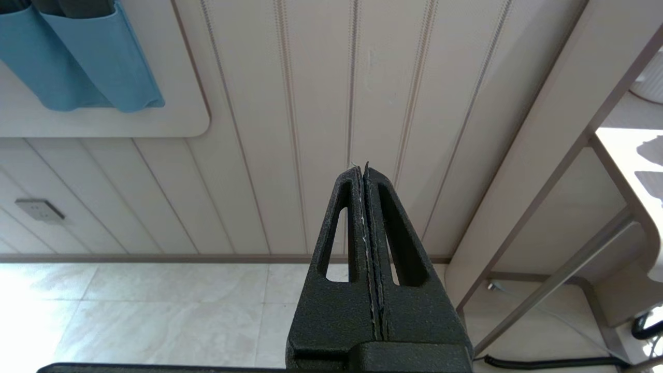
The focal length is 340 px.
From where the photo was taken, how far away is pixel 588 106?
48.8cm

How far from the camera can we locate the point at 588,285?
111.4cm

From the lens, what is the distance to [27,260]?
3.945ft

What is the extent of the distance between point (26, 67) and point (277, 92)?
41.5 centimetres

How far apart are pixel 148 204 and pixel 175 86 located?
17.15 inches

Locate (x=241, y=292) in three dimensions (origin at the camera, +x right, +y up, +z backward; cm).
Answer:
(-29.0, -32.8, -109.6)

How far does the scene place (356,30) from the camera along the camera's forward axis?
0.576 metres

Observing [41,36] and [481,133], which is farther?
[481,133]

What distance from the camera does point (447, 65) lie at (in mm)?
621

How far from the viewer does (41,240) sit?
109.9 cm

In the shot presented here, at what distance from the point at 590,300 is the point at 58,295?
5.633 ft

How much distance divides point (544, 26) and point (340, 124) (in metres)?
0.393

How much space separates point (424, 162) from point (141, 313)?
961mm

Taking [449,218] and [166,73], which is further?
[449,218]

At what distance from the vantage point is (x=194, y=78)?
631 millimetres

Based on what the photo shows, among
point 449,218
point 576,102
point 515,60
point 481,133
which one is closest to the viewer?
point 576,102

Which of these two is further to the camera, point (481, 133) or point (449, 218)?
point (449, 218)

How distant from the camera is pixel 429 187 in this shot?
0.878 m

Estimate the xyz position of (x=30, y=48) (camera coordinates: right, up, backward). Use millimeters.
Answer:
(-479, 225, -550)

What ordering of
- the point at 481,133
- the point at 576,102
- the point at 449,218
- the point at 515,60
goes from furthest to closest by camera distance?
1. the point at 449,218
2. the point at 481,133
3. the point at 515,60
4. the point at 576,102

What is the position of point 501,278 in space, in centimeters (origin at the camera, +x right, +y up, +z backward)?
(55.8, -29.3, -112.2)

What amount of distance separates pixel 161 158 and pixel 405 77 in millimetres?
582

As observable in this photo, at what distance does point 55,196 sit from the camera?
3.031 feet
